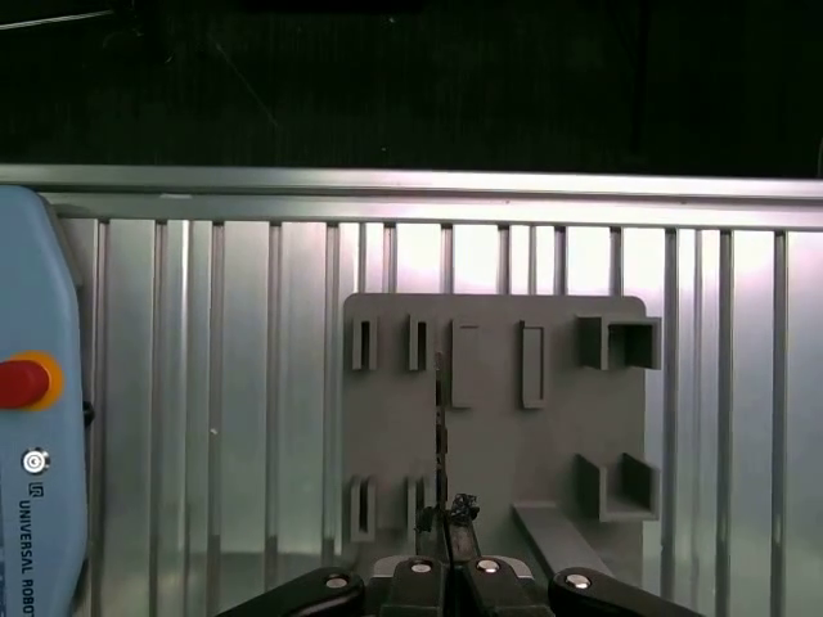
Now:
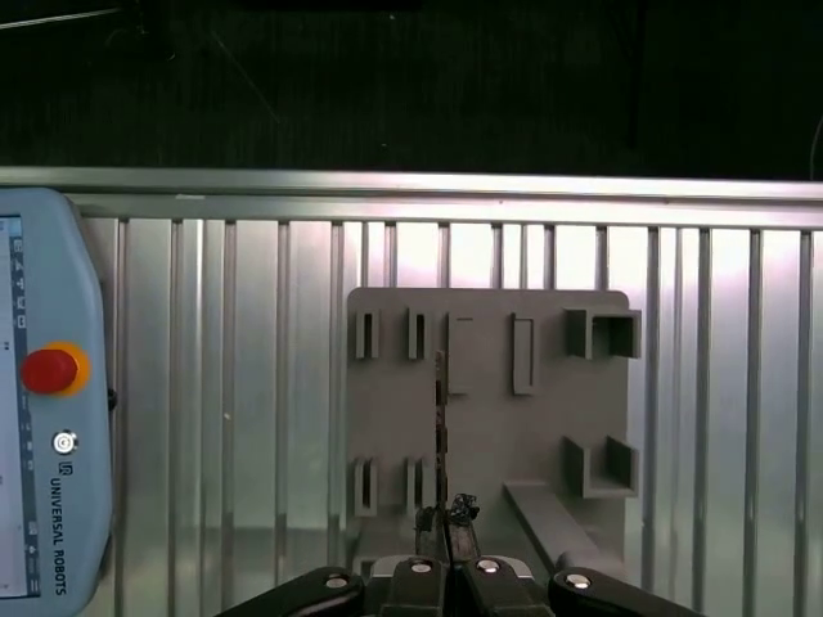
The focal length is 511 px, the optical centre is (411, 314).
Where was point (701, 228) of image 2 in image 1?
[722, 229]
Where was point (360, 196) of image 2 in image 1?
[357, 195]
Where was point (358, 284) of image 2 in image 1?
[354, 290]
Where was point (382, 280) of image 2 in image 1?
[381, 285]
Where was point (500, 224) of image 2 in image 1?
[507, 225]
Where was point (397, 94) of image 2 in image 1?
[398, 97]
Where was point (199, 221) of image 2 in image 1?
[185, 222]
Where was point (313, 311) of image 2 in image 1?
[306, 318]
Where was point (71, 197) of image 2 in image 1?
[47, 196]
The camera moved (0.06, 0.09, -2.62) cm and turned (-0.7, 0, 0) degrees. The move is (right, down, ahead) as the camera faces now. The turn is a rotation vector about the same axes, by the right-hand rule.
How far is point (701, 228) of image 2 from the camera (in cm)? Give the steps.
In image 1: (722, 229)
Lens distortion: small
With the camera's turn undone = (722, 229) rotated by (0.7, 0, 0) degrees = (723, 223)
Parallax in x = 723 - 701 = 22 px
Pixels from centre = 723 - 411 = 312 px
Depth = (focal length * move right - pixels from centre * move ahead) / parallax = (511 * 0.06 - 312 * (-2.62)) / 22 = (30.66 - (-817.44)) / 22 = 848.1 / 22 = 38.6 cm
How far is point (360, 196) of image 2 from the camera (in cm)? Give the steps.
In image 1: (357, 195)
Lens distortion: small
With the camera's turn undone = (357, 195) rotated by (0.7, 0, 0) degrees = (357, 188)
Parallax in y = 188 - 196 = -8 px, too small to triangulate
Depth ~ 38.2 cm
